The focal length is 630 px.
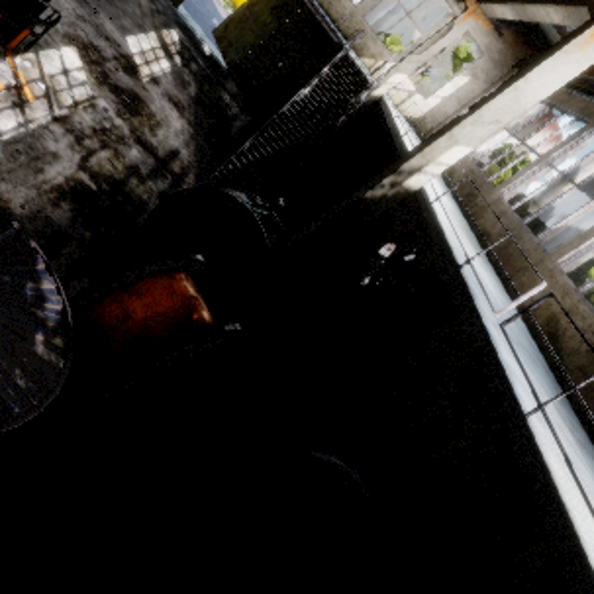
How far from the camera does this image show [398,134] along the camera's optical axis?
1380 centimetres

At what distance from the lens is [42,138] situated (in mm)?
9365

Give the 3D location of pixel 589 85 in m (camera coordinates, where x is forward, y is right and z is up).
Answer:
(15.06, 7.38, 5.39)

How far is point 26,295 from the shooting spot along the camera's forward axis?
4583 millimetres

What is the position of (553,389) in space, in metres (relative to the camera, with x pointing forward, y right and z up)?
(7.60, 3.05, -1.03)

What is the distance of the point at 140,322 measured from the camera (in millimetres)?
5922

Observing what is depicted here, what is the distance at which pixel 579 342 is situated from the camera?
28.8 ft

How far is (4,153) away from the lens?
8394mm

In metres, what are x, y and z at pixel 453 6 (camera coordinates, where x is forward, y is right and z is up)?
(20.31, 5.42, 10.05)

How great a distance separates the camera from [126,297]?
19.6ft

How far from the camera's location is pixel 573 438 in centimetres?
630

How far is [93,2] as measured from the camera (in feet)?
47.7
